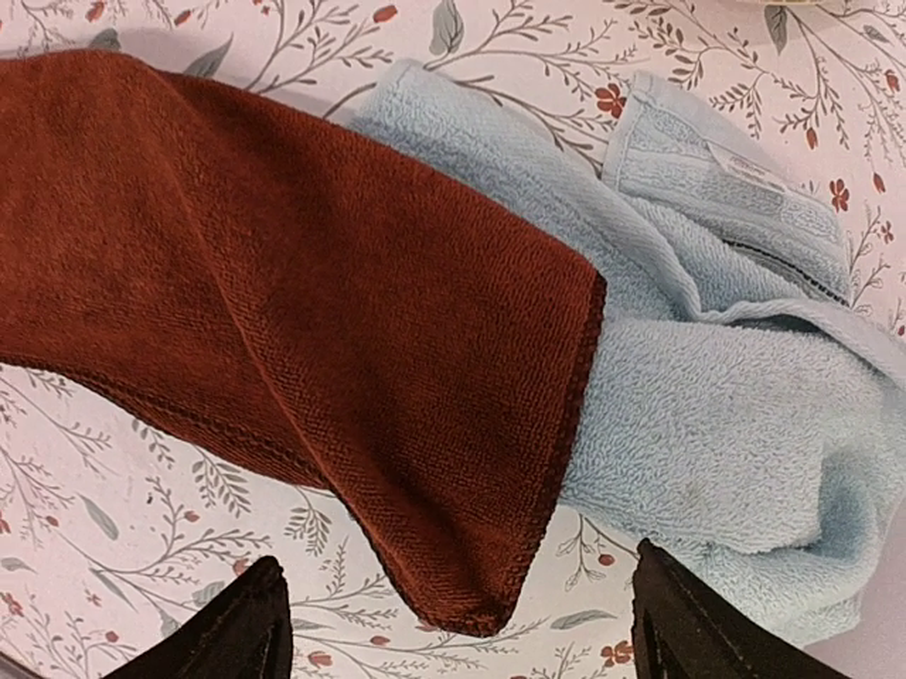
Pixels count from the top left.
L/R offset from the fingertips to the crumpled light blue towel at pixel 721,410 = right by 7.2 centimeters
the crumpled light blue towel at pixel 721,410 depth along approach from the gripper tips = 3.5 centimeters
